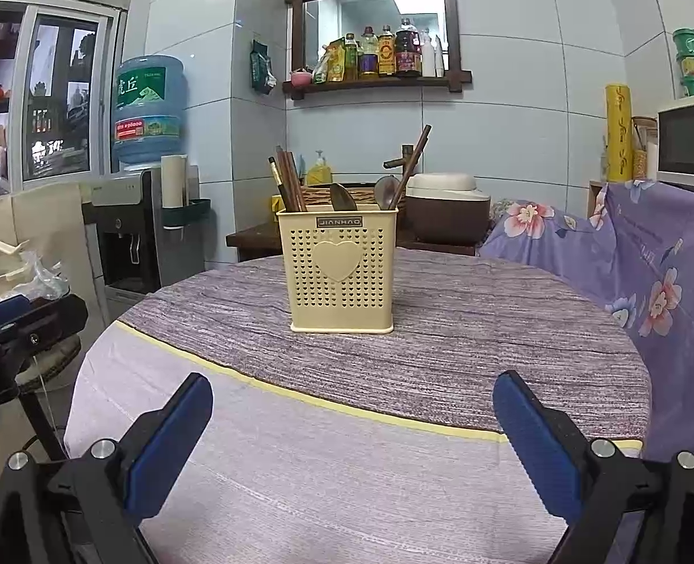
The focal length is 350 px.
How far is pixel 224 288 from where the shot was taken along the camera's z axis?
2.012 ft

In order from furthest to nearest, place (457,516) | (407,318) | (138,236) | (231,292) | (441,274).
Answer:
(138,236) > (441,274) > (231,292) > (407,318) > (457,516)

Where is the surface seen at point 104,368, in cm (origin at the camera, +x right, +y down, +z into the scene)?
(-29.7, 10.7, 34.7)

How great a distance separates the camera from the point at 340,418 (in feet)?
0.949

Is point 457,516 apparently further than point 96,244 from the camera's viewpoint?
No

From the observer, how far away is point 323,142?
1.406 metres

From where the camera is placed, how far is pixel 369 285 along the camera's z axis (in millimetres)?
424

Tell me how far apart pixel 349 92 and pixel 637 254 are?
121.3 centimetres

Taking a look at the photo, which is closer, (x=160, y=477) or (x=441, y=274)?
(x=160, y=477)

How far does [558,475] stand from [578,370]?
329mm

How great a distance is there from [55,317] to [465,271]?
2.152 feet

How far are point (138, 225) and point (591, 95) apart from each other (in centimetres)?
173.0

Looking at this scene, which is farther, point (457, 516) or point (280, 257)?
point (280, 257)

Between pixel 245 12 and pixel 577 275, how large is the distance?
141.7cm

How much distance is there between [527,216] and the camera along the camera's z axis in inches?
32.81

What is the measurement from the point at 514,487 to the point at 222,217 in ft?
3.970

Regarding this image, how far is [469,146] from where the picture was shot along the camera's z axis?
4.052 feet

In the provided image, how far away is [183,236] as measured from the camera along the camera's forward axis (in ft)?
3.590

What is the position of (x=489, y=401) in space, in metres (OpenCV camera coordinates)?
(0.131, 0.112, 0.294)

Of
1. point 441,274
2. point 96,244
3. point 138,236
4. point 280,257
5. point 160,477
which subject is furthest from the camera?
point 96,244

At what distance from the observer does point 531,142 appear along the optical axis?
3.762ft

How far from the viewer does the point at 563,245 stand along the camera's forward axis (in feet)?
2.567

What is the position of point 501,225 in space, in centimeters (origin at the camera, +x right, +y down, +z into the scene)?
(41.8, -15.3, 88.2)
